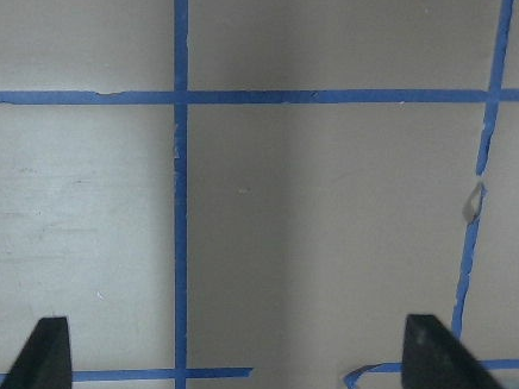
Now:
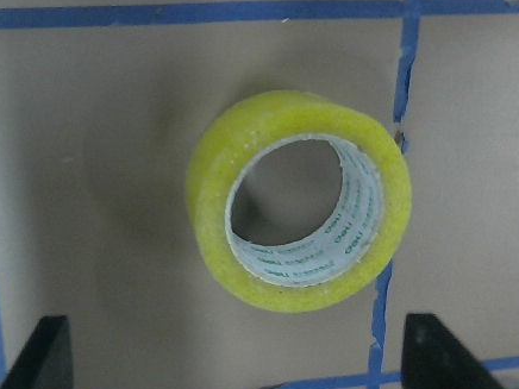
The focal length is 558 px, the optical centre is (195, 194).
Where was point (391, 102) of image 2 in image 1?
[474, 161]
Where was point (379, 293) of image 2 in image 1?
[458, 301]
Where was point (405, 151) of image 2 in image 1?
[483, 197]
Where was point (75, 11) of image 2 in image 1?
[260, 94]
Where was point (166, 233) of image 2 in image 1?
[305, 246]
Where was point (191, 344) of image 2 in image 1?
[315, 328]
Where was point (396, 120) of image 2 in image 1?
[478, 174]
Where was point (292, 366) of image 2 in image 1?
[388, 351]
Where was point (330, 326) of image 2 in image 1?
hidden
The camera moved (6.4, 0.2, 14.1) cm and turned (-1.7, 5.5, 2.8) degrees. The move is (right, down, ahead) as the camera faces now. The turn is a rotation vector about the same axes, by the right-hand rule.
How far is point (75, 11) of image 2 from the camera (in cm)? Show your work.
In image 1: (260, 94)
Lens distortion: small
Corrected for the turn = (260, 94) rotated by (1.7, -5.5, -2.8) degrees = (201, 76)
Shift in x = 201 - 75 = 126 px
Pixels from centre = 201 - 195 = 6 px
Depth = (focal length * move right - pixels from centre * move ahead) / shift = (558 * 6.4 - 6 * 14.1) / 126 = (3571.2 - 84.6) / 126 = 3486.6 / 126 = 27.7 cm
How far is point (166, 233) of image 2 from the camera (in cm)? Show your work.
In image 1: (305, 246)
Lens distortion: small
Corrected for the turn = (305, 246) rotated by (1.7, -5.5, -2.8) degrees = (252, 225)
Shift in x = 252 - 166 = 86 px
Pixels from centre = 252 - 195 = 57 px
Depth = (focal length * move right - pixels from centre * move ahead) / shift = (558 * 6.4 - 57 * 14.1) / 86 = (3571.2 - 803.7) / 86 = 2767.5 / 86 = 32.2 cm
